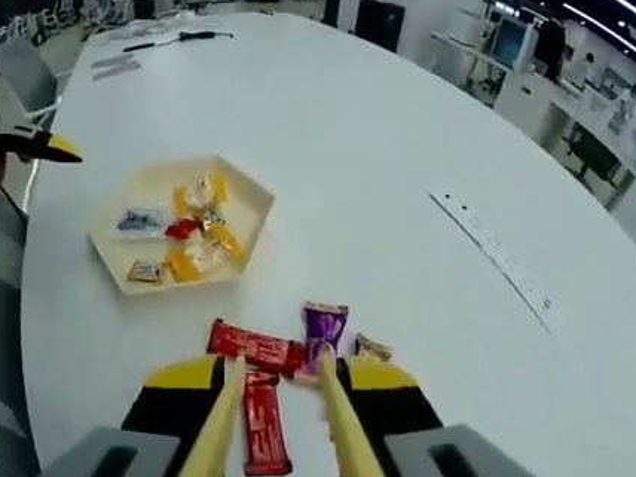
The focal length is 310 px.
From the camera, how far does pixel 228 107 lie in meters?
0.556

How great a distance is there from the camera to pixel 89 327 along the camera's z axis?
24.0 centimetres

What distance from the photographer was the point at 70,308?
9.66 inches

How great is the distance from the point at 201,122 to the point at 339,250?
0.352 metres

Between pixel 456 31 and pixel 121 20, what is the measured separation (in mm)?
4916

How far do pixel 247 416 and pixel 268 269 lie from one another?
0.514 feet

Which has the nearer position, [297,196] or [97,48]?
[297,196]

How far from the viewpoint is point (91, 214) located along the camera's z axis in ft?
1.081

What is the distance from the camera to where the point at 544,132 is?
5.953 feet

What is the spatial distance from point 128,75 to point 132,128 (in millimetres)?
351

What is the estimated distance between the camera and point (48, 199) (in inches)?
12.89

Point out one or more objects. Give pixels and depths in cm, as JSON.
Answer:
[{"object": "cream hexagonal tray", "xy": [152, 180], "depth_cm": 36.5}, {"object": "purple bar", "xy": [324, 324], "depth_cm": 28.1}, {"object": "large white oval table", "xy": [437, 144], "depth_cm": 59.0}]

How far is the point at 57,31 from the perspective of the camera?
338.2 cm

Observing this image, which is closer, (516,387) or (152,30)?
(516,387)

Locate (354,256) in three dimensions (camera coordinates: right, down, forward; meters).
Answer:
(0.042, 0.021, 0.362)

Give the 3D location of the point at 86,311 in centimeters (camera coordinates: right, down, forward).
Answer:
(-23.2, 7.9, 25.0)

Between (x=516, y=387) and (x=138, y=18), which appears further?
(x=138, y=18)

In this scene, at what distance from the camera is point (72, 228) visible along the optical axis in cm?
30.9
